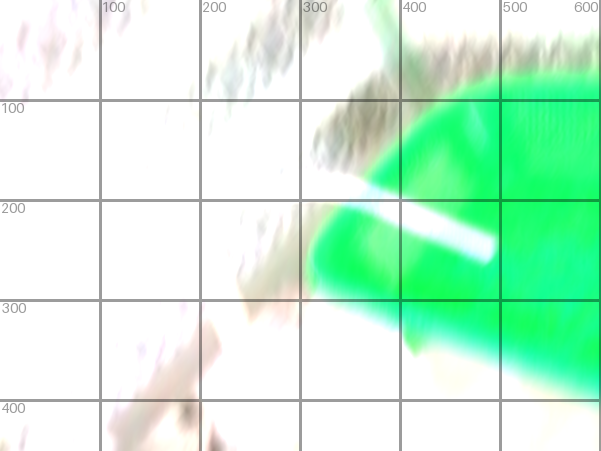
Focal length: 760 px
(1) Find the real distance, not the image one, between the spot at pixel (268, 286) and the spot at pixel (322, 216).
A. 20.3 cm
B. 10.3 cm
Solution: B.
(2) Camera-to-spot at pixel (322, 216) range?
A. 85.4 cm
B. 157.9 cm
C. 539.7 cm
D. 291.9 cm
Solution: A.
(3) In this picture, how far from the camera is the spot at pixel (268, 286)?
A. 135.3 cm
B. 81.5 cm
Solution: B.
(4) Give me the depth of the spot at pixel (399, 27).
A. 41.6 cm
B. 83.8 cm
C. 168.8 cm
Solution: B.
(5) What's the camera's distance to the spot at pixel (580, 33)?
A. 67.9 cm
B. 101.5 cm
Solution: A.
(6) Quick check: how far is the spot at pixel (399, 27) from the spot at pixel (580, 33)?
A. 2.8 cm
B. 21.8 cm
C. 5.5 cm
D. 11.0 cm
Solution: B.
